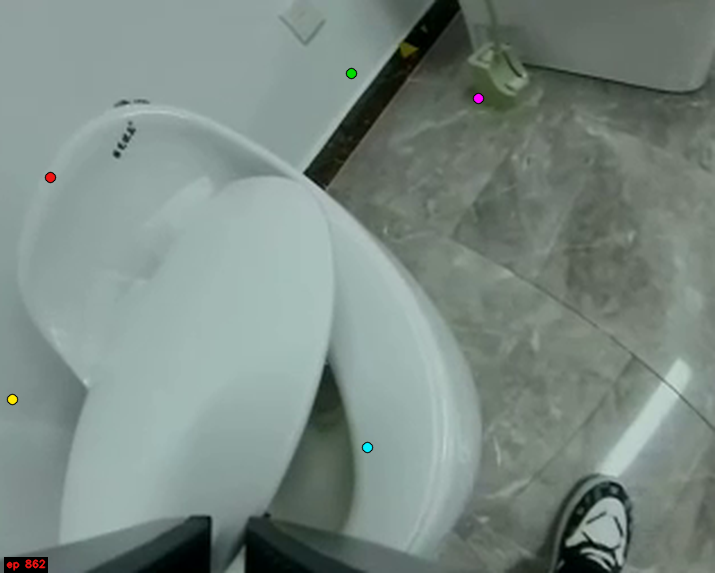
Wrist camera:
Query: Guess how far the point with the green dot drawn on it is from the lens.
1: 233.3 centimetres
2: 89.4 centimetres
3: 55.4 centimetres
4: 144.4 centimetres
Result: 2
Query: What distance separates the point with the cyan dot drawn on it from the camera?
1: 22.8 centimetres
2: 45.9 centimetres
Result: 1
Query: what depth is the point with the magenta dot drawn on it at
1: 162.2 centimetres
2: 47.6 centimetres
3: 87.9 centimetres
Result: 3
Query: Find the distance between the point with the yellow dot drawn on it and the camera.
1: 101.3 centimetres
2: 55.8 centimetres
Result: 2
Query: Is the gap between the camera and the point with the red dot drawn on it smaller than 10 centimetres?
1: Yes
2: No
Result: 2
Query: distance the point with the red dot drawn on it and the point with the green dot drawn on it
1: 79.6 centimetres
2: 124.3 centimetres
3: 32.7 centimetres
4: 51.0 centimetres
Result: 1
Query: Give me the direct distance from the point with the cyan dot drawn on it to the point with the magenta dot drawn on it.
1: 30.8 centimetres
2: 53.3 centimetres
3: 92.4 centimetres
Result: 3
